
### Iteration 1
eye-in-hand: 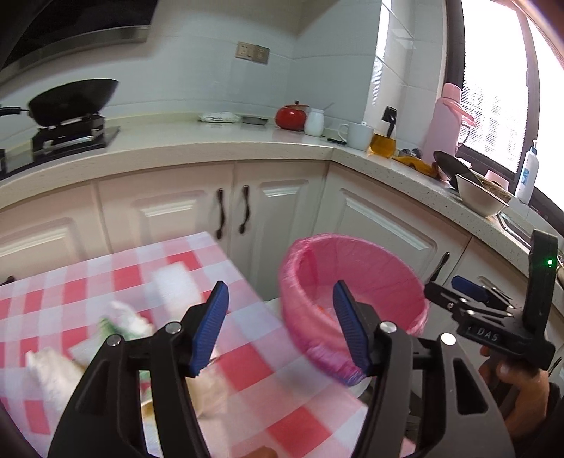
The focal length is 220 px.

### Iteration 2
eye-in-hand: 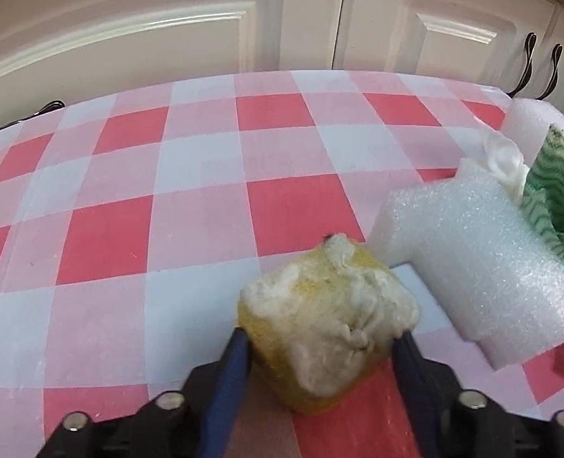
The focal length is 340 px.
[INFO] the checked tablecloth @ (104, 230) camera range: 17.7 cm
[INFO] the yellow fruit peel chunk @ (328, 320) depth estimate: 10.5 cm
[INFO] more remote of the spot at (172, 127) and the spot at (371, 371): the spot at (172, 127)
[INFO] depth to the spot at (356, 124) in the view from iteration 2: 25.0 cm
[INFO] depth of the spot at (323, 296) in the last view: 11.0 cm
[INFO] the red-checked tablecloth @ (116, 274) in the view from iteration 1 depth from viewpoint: 30.1 cm
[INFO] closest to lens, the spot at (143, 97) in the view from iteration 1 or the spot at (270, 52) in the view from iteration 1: the spot at (143, 97) in the view from iteration 1
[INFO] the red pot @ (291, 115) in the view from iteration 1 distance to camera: 80.0 cm
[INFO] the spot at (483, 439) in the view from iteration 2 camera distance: 5.3 cm
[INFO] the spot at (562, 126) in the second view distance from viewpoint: 17.2 cm
